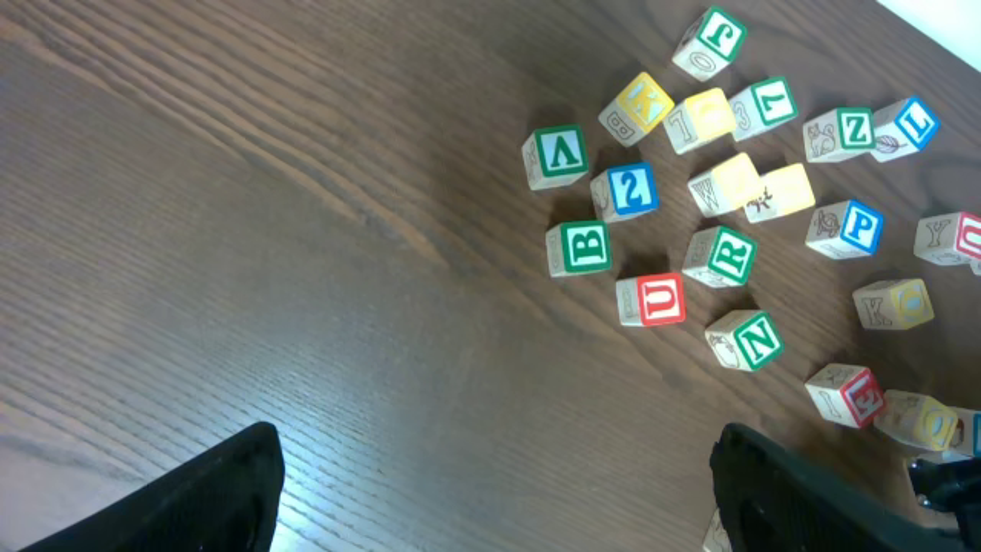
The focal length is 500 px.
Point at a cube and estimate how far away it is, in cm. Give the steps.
Position in the image: (908, 123)
Edge pixels: (894, 102), (911, 153)
Span in pixels = sqrt((911 - 894)^2 + (153 - 102)^2) = 54 px
Actual span: about 3.9 cm
Depth = focal length * actual span / span in pixels = 500 * 3.9 / 54 = 36.1 cm
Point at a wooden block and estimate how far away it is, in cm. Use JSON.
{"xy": [843, 385], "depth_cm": 32.5}
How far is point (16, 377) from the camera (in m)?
0.263
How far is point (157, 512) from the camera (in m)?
0.065
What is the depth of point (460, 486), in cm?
30.3
